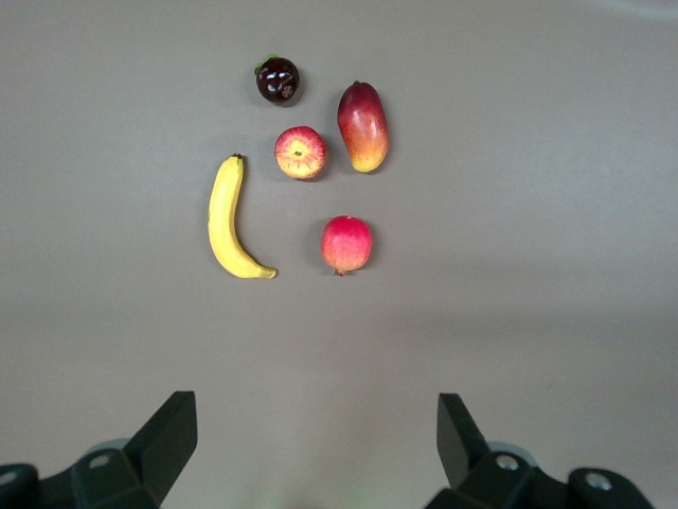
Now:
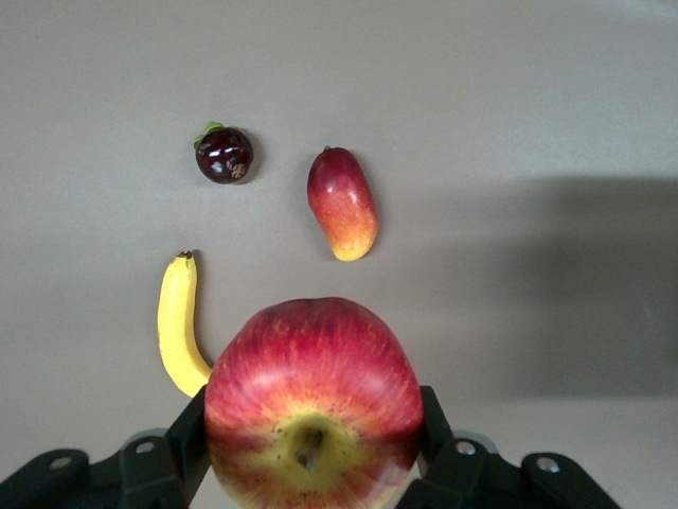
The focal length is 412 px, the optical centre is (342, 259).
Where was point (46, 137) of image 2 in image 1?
[138, 55]
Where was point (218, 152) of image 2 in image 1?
[274, 75]
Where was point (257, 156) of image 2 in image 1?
[302, 86]
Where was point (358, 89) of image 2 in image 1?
[383, 42]
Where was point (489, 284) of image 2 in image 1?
[471, 206]
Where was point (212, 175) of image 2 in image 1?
[266, 93]
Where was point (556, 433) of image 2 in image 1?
[513, 334]
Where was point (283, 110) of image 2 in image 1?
[324, 53]
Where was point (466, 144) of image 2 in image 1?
[462, 93]
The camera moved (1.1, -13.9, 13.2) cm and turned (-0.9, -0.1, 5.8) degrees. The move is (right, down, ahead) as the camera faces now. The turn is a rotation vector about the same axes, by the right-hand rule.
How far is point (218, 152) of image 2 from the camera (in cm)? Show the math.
In image 1: (274, 75)
Lens distortion: small
With the camera's turn undone = (274, 75) rotated by (0.9, 0.1, -5.8) degrees = (256, 75)
Shift in y = 75 - 152 = -77 px
Pixels from centre = 75 - 259 = -184 px
Depth = (focal length · move down - pixels from centre · move ahead) / shift = (412 · (-13.9) - (-184) · 13.2) / (-77) = (-5726.8 - (-2428.8)) / (-77) = -3298 / (-77) = 42.8 cm
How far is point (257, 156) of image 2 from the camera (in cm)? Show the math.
In image 1: (302, 86)
Lens distortion: small
With the camera's turn undone = (302, 86) rotated by (0.9, 0.1, -5.8) degrees = (285, 83)
Shift in y = 83 - 156 = -73 px
Pixels from centre = 83 - 259 = -176 px
Depth = (focal length · move down - pixels from centre · move ahead) / shift = (412 · (-13.9) - (-176) · 13.2) / (-73) = (-5726.8 - (-2323.2)) / (-73) = -3403.6 / (-73) = 46.6 cm
